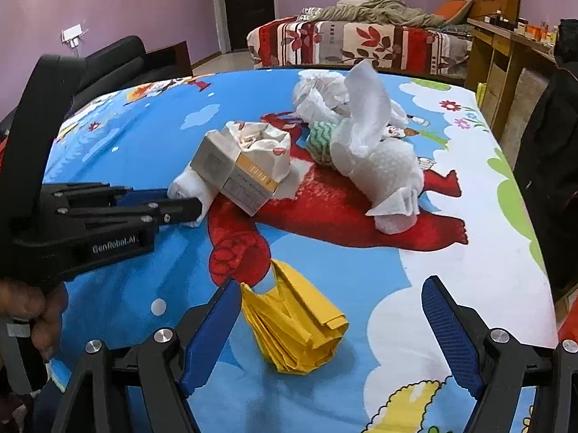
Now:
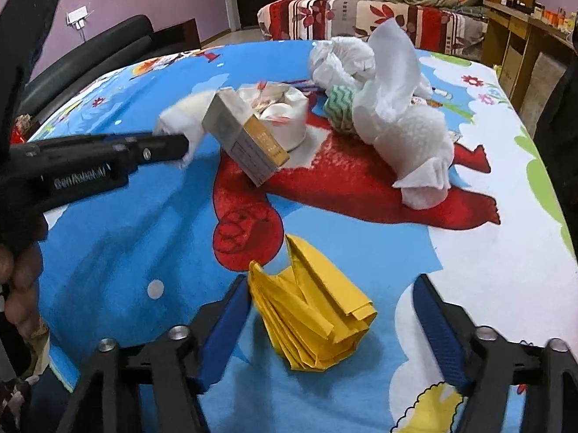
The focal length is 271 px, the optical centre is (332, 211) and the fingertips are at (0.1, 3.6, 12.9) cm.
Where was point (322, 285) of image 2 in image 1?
[301, 301]
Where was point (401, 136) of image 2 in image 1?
[372, 170]
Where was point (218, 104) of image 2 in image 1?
[208, 145]
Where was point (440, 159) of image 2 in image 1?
[410, 188]
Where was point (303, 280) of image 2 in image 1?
[286, 297]
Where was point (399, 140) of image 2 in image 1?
[371, 173]
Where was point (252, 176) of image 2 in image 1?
[244, 206]
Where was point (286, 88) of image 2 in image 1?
[264, 127]
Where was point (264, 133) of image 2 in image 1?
[254, 166]
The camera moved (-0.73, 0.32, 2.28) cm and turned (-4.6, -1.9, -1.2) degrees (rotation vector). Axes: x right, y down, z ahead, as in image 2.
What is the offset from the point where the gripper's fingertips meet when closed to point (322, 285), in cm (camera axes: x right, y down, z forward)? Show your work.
In image 1: (301, 301)
Lens distortion: small
Without the rotation = (301, 301) rotated by (4.6, 1.9, 1.2) degrees = (309, 277)
Disparity in x = 309 − 322 = -13 px
Pixels from centre = 309 − 332 = -23 px
Depth = (focal length × move right − pixels from centre × move ahead) / disparity = (271 × (-0.73) − (-23) × 2.28) / (-13) = (-197.83 − (-52.44)) / (-13) = -145.39 / (-13) = 11.2 cm
Right of the camera = (x − centre x) × depth / focal length = (322 − 332) × 11.2 / 271 = -0.4 cm
Down from the camera = (y − centre y) × depth / focal length = (285 − 211) × 11.2 / 271 = 3.1 cm
Offset = (right, down, depth) − fingertips = (-0.4, 3.1, 11.2) − (0.1, 3.6, 12.9) = (-0.5, -0.5, -1.7) cm
Would closing now pinch that exact spot? yes
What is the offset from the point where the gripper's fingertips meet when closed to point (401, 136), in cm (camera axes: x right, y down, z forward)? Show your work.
In image 1: (372, 170)
Lens distortion: too large to triangulate
Depth ≈ 16.0 cm
Right of the camera ≈ 4.3 cm
Down from the camera ≈ -4.7 cm
Offset = (right, down, depth) − fingertips = (4.3, -4.7, 16.0) − (0.1, 3.6, 12.9) = (4.2, -8.3, 3.1) cm
Would closing now pinch that exact spot? no
